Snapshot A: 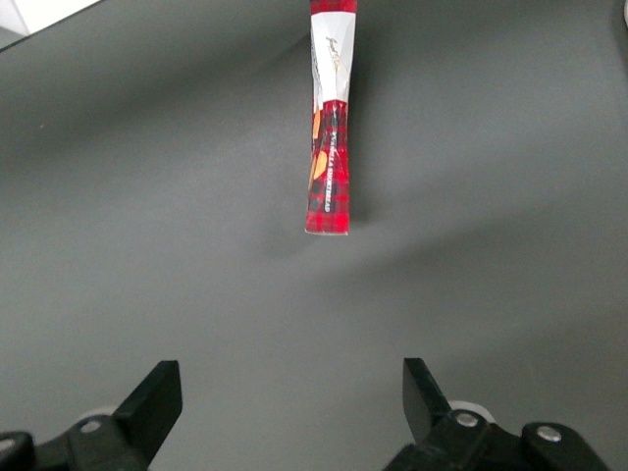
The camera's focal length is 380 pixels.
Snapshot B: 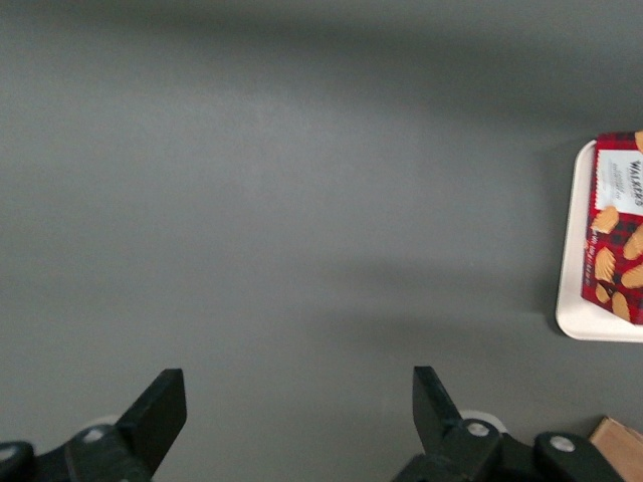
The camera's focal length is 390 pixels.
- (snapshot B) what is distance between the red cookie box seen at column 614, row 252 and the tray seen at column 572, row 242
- about 5.4 cm
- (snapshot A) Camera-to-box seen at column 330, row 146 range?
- about 34.2 cm
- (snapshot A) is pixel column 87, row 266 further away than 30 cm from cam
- yes
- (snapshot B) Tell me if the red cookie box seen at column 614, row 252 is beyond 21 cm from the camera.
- yes
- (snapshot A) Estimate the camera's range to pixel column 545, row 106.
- about 42.0 cm
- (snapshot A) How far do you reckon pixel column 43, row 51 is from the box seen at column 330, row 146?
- about 37.5 cm
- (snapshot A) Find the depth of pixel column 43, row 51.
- about 44.6 cm
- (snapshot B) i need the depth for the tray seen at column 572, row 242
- about 51.5 cm
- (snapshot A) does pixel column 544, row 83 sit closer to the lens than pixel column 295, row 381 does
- yes
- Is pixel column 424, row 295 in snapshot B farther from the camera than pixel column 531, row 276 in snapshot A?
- yes
